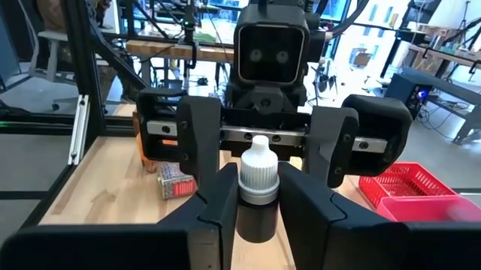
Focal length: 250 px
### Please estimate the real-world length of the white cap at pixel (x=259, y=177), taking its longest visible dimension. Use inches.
1.1 in.

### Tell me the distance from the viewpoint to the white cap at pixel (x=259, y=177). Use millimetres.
93 mm.

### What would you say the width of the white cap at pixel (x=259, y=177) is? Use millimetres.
14 mm.

